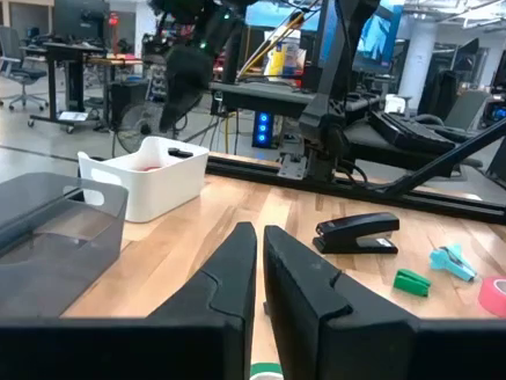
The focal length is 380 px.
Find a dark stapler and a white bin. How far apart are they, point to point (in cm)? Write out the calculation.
Dark stapler: at (354, 234), depth ~ 52.9 cm
White bin: at (165, 187), depth ~ 59.5 cm
Offset across the image ~ 28.6 cm
Depth offset = 59.5 - 52.9 = 6.6 cm
Straight-line distance = sqrt(offset across the image**2 + depth offset**2) = sqrt(28.6**2 + 6.6**2) = 29.4 cm
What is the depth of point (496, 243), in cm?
63.1
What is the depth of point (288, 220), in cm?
63.1
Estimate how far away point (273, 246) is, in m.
0.092
